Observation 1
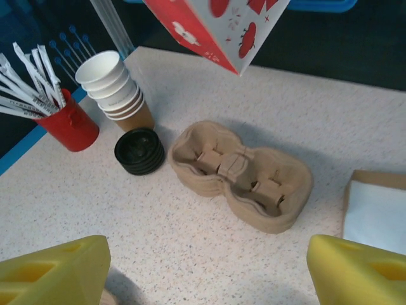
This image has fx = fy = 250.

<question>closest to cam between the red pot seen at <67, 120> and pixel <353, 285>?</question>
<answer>Pixel <353, 285>.</answer>
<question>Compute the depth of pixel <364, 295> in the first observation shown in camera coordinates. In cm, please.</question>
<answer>6.2 cm.</answer>
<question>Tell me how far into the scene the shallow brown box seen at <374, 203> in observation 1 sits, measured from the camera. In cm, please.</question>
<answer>34.8 cm.</answer>
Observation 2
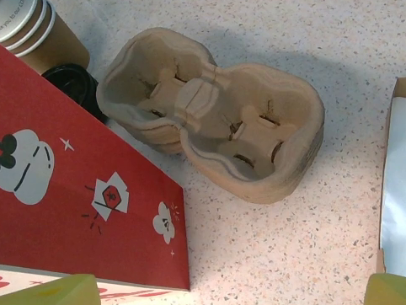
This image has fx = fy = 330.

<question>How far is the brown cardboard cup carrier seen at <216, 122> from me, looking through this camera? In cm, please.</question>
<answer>29.3 cm.</answer>
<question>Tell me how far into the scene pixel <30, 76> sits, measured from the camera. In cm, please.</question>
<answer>18.9 cm.</answer>
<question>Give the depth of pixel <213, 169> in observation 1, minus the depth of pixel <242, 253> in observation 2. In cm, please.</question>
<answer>9.4 cm.</answer>
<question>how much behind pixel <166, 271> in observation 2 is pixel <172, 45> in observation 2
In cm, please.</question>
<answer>4.6 cm.</answer>
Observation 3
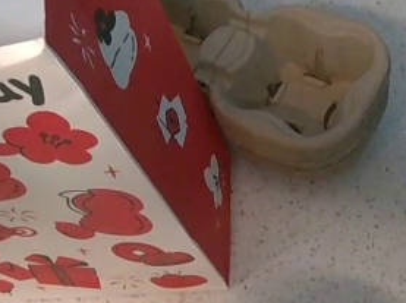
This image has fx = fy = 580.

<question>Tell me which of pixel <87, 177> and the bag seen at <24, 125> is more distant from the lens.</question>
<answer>Pixel <87, 177>.</answer>
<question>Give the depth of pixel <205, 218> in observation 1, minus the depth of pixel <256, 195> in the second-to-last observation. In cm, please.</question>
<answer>16.7 cm.</answer>
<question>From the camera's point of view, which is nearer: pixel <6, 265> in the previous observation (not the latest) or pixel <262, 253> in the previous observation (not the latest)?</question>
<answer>Pixel <6, 265> in the previous observation (not the latest).</answer>
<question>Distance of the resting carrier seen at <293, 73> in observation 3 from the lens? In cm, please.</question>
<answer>41.9 cm.</answer>
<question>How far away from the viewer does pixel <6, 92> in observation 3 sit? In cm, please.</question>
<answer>21.5 cm.</answer>
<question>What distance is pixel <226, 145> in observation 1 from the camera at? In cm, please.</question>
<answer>40.2 cm.</answer>
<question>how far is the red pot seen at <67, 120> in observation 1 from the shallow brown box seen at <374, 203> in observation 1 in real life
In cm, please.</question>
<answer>57.8 cm.</answer>
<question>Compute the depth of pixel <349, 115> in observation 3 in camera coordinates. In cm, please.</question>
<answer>34.9 cm.</answer>
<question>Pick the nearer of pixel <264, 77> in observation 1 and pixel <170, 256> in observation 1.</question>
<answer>Pixel <170, 256> in observation 1.</answer>
